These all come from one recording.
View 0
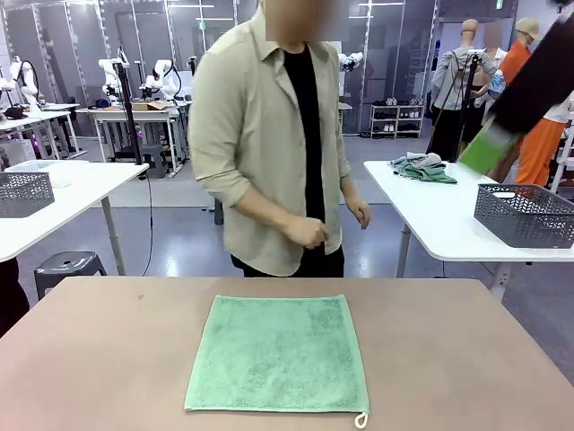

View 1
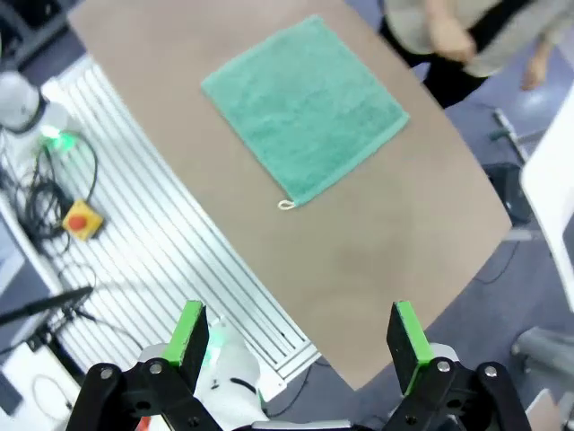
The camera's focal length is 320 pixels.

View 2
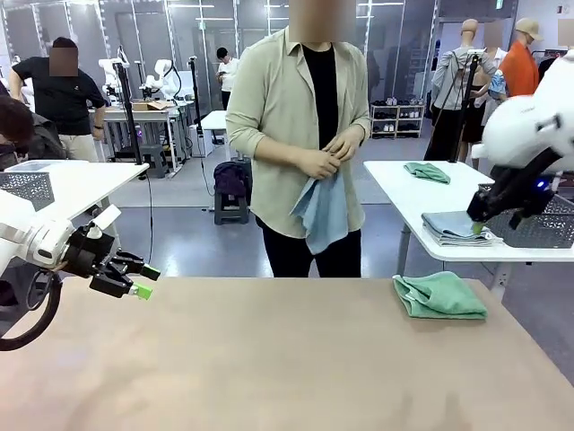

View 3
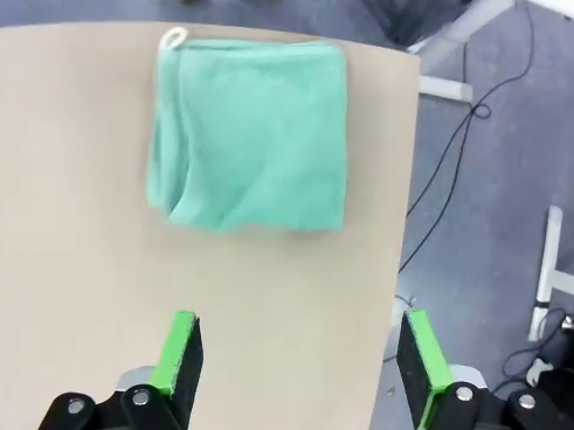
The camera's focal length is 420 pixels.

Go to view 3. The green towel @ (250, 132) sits 0.365 metres from the camera.
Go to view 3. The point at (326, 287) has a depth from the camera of 0.411 metres.
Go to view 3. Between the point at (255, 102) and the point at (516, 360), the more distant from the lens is the point at (516, 360).
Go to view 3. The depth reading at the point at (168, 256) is 0.401 metres.
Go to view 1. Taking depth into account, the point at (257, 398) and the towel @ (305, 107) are 0.597 metres apart.
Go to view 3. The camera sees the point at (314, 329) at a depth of 0.414 metres.
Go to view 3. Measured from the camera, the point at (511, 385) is 1.395 metres away.
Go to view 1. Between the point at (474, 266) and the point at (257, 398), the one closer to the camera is the point at (257, 398).
